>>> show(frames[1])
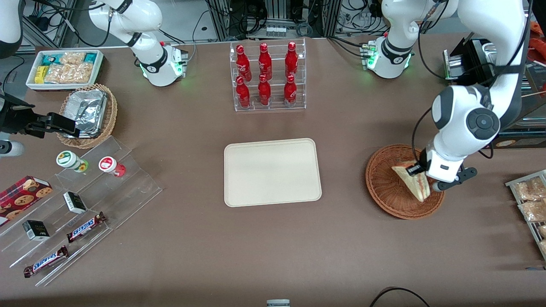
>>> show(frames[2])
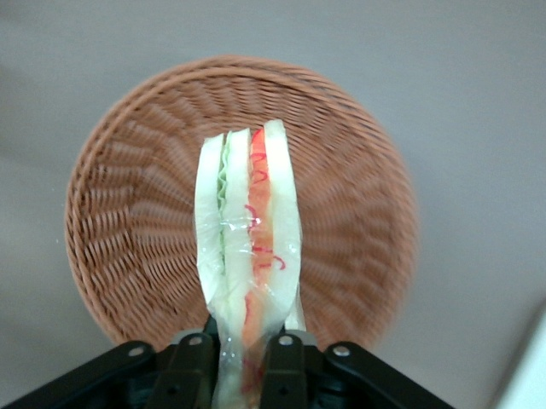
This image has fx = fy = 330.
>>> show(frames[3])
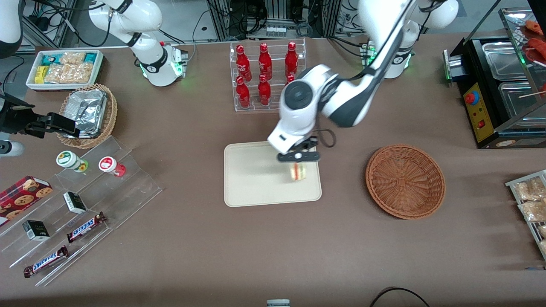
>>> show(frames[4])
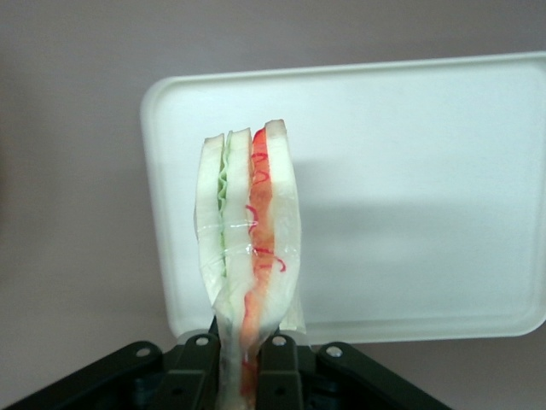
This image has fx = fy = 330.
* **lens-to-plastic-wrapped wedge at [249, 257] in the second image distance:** 13.5 cm
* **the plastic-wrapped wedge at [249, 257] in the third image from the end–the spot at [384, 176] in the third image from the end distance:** 16.5 cm
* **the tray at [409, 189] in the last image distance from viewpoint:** 31.2 cm
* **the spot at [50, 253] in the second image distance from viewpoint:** 33.7 cm
